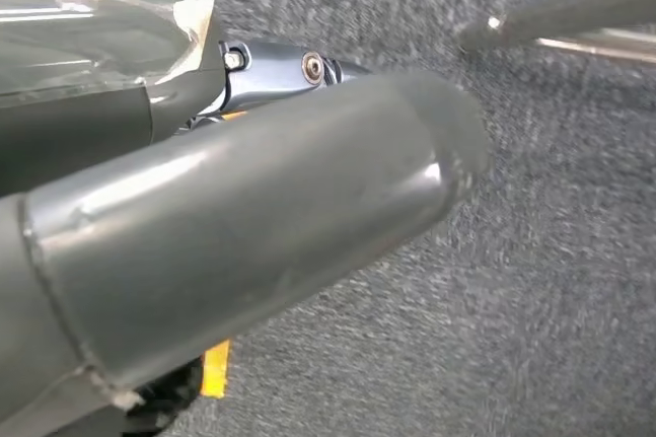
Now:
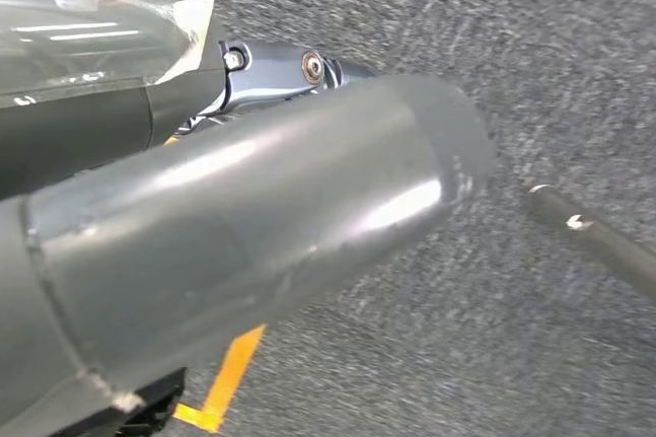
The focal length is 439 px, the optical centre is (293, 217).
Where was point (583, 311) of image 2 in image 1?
[556, 157]
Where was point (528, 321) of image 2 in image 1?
[503, 184]
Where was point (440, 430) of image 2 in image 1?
[449, 332]
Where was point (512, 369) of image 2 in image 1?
[502, 242]
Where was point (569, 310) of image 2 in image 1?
[541, 160]
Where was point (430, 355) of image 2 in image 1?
[414, 249]
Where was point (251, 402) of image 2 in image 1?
[250, 352]
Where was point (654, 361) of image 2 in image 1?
[645, 192]
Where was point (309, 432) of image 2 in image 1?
[317, 370]
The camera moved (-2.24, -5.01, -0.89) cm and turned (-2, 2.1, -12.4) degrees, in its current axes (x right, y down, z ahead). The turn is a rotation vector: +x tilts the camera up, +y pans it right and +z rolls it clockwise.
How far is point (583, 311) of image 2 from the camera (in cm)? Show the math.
In image 1: (556, 157)
Lens distortion: small
Without the rotation = (556, 157) rotated by (2, -2.1, 12.4) degrees = (544, 198)
Parallax in y = 198 − 311 = -113 px
Pixels from centre = 198 − 217 = -19 px
Depth = (focal length × move down − pixels from centre × move ahead) ÷ parallax = (439 × (-5.01) − (-19) × (-0.89)) ÷ (-113) = (-2199.39 − 16.91) ÷ (-113) = -2216.3 ÷ (-113) = 19.6 cm
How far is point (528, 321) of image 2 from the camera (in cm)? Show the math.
In image 1: (503, 184)
Lens distortion: small
Without the rotation = (503, 184) rotated by (2, -2.1, 12.4) degrees = (488, 213)
Parallax in y = 213 − 321 = -108 px
Pixels from centre = 213 − 217 = -4 px
Depth = (focal length × move down − pixels from centre × move ahead) ÷ parallax = (439 × (-5.01) − (-4) × (-0.89)) ÷ (-108) = (-2199.39 − 3.56) ÷ (-108) = -2202.95 ÷ (-108) = 20.4 cm
